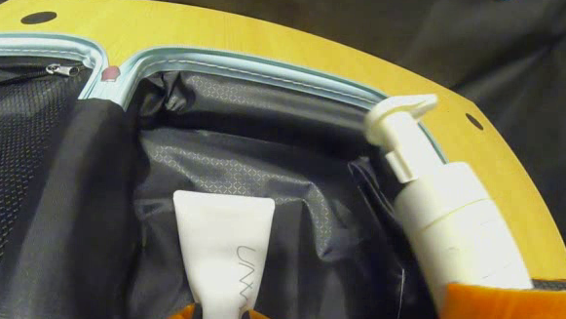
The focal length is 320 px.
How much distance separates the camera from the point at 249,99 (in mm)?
217

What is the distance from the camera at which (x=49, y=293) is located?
0.217 ft

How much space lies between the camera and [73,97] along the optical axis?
0.499 ft

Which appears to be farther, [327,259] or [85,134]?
[327,259]

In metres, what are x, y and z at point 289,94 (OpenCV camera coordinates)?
(0.006, -0.055, 0.226)

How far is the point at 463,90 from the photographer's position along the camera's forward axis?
753mm

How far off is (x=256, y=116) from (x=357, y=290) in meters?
0.153

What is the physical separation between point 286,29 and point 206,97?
16.24 inches

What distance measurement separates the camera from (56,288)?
0.070 metres

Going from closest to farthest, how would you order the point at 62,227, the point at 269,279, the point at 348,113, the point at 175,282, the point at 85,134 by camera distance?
the point at 62,227, the point at 85,134, the point at 175,282, the point at 269,279, the point at 348,113

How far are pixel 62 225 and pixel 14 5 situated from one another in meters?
0.573

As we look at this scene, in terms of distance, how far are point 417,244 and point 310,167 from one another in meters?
0.125

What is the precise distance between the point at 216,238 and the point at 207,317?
0.151 ft

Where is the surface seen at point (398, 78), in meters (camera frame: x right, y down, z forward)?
(0.238, -0.187, 0.585)

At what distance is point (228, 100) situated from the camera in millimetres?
213

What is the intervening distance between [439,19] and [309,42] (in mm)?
333

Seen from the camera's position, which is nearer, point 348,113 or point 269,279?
point 269,279

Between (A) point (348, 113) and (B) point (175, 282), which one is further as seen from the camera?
(A) point (348, 113)

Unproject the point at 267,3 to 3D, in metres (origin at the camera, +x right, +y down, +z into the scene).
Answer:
(-0.016, -0.329, 0.513)

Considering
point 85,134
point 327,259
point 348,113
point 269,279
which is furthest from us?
point 348,113

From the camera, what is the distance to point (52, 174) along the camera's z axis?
9.4 cm

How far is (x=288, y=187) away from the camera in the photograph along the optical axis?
0.712ft

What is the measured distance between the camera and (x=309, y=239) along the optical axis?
0.638ft
